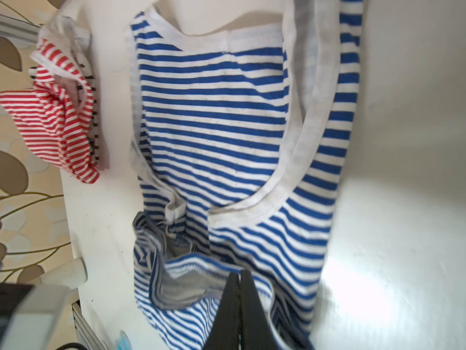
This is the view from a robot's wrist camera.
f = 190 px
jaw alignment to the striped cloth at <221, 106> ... Left by 11mm / up by 60mm.
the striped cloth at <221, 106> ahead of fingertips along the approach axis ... 103mm.
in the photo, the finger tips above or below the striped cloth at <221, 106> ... Below.
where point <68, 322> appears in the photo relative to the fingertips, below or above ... Below.
